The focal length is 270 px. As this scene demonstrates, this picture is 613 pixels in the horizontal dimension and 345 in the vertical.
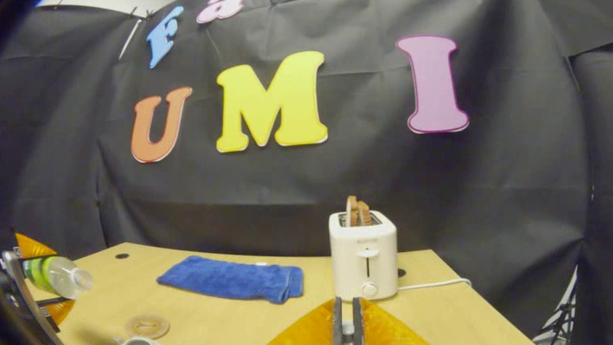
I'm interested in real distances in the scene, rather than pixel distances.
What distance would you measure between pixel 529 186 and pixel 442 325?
472 mm

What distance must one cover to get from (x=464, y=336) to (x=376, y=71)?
672 mm

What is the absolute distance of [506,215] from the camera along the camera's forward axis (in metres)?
0.529

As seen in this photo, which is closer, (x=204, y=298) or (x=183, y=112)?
(x=204, y=298)

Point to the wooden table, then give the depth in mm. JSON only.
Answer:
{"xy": [236, 331], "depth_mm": 347}

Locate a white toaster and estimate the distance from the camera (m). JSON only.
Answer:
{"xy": [363, 255], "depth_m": 0.410}

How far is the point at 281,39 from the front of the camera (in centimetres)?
73.4

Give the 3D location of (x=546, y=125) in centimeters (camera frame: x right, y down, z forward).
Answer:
(60.6, -17.0, 47.0)

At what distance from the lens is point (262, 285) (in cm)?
51.2

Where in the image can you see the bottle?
(55, 275)

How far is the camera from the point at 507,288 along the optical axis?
51.8 centimetres

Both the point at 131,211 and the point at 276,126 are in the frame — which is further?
the point at 131,211

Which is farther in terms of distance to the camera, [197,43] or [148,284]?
[197,43]

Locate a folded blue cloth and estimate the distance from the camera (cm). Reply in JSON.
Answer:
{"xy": [232, 279], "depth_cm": 53.8}

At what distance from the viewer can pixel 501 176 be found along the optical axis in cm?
53.3

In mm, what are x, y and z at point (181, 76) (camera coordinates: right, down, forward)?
(-478, -418, 865)

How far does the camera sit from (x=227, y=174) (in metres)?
0.758

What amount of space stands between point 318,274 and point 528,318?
2.331ft

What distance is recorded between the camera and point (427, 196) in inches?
24.11

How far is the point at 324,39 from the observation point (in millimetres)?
686

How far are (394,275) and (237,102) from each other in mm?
669
